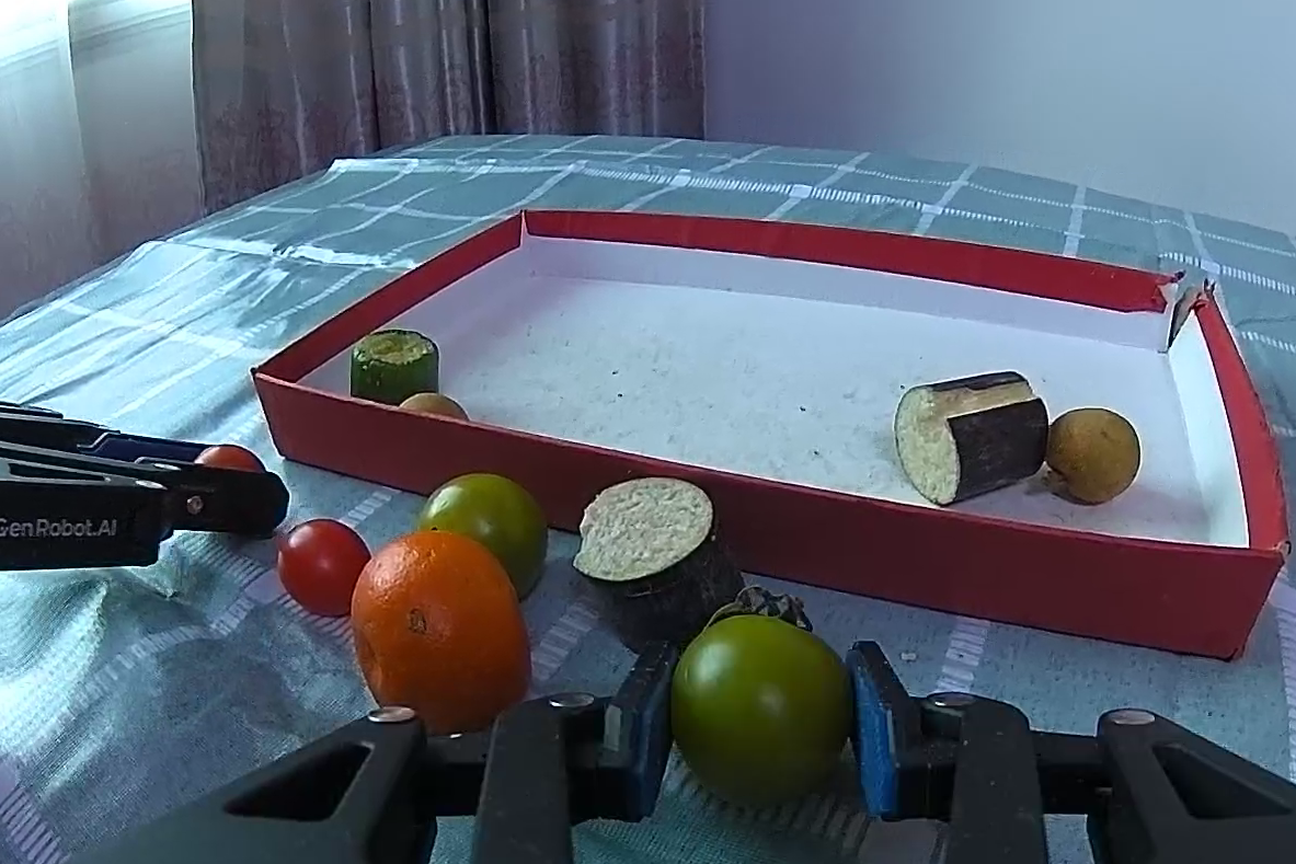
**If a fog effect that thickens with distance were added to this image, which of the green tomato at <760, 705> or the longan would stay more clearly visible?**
the green tomato

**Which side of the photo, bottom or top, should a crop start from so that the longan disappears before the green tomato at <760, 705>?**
top

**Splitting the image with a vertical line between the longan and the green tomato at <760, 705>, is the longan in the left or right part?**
right

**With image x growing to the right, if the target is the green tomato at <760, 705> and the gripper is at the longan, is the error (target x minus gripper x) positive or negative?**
negative

